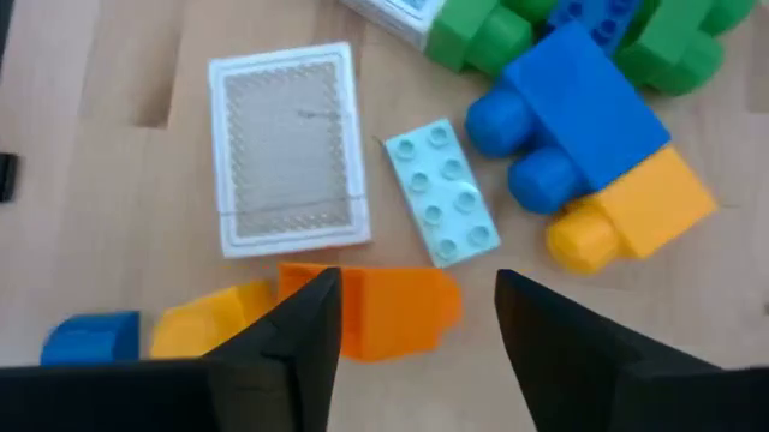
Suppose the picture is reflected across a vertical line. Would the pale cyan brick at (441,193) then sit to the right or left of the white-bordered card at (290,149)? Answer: left
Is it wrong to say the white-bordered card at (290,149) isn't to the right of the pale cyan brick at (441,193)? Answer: no
